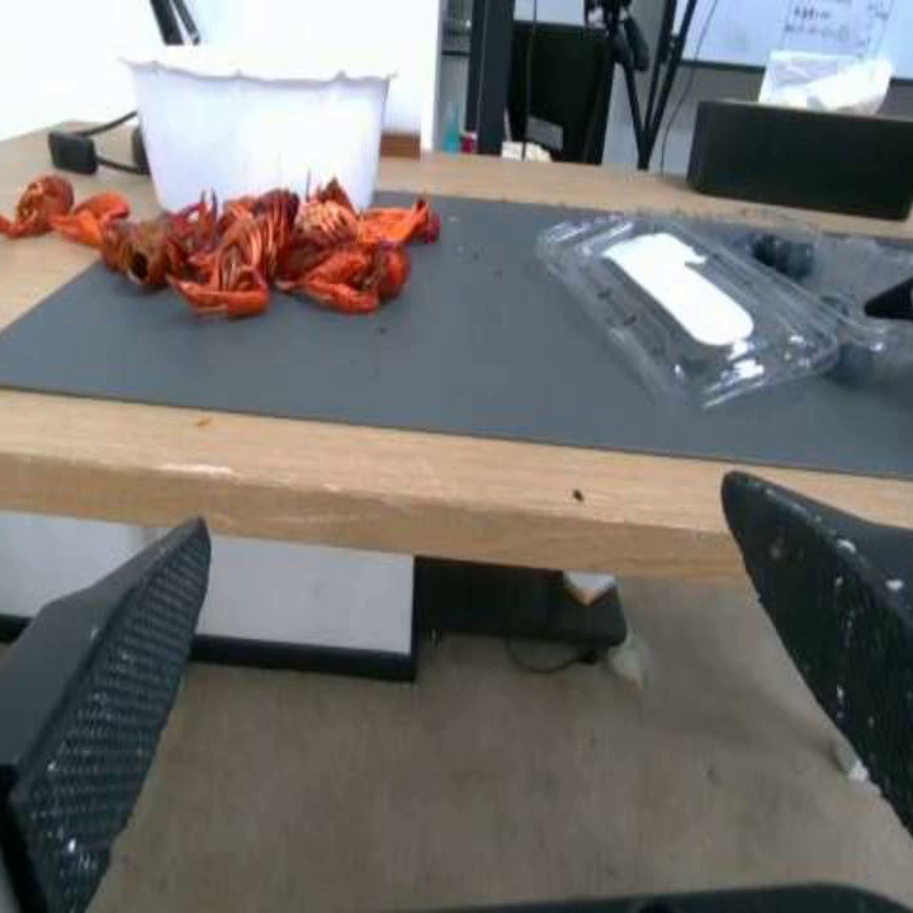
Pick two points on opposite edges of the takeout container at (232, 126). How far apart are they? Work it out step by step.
True size ≈ 19.5 cm
Endpoints: (142, 128), (381, 125)
Size in the image = √((381 − 142)² + (128 − 125)²) = 239 px
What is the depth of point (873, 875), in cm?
102.5
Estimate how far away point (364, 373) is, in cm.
32.9
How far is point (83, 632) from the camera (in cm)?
8.4
